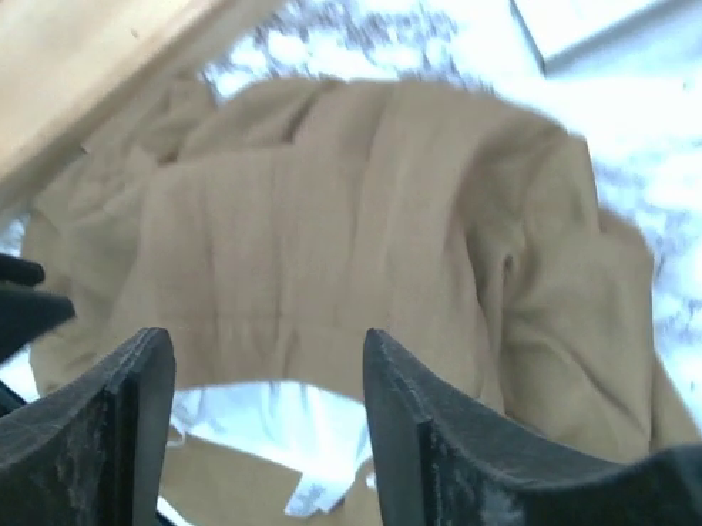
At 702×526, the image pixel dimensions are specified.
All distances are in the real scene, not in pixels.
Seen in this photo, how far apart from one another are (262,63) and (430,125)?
18.4 centimetres

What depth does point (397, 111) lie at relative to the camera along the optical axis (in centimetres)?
37.0

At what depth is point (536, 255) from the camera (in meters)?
0.359

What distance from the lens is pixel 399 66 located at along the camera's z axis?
43.4 cm

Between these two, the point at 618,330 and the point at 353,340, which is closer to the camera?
the point at 618,330

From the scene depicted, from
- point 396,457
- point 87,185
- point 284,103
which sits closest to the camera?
point 396,457

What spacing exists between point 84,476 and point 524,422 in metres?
0.306

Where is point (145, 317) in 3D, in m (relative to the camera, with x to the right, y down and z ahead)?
(-0.121, 0.032, 0.353)

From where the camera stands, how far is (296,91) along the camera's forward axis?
1.378 feet

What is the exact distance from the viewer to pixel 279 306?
0.386 meters

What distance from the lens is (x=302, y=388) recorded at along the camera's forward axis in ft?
1.304

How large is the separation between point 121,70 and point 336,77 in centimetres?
16.6

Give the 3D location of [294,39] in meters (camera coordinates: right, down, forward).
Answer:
(-0.044, -0.170, 0.466)

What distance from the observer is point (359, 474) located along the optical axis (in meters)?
0.384

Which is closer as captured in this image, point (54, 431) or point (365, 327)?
point (54, 431)

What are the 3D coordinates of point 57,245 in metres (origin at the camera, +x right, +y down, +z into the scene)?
(-0.262, -0.016, 0.527)

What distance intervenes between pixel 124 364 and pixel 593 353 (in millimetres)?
286

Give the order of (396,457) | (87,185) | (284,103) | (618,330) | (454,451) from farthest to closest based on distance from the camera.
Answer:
(87,185), (284,103), (618,330), (396,457), (454,451)

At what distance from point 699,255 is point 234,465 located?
0.323 meters

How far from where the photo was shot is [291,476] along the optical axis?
1.345 feet

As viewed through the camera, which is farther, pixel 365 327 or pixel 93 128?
pixel 93 128

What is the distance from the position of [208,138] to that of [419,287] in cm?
21.3

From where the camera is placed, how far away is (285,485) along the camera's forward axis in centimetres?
41.1
